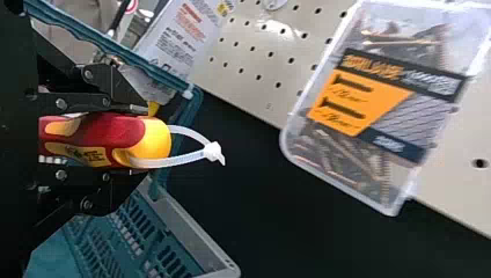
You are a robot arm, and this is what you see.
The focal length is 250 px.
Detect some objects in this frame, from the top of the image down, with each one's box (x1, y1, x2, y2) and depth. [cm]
- beige pegboard panel: [190, 0, 356, 127], 28.5 cm
- white product package: [280, 0, 491, 215], 11.7 cm
- white product package: [134, 0, 235, 80], 23.5 cm
- beige pegboard panel: [417, 53, 491, 239], 16.9 cm
- white zip tie: [182, 83, 195, 100], 24.9 cm
- teal plastic basket: [63, 192, 204, 278], 26.4 cm

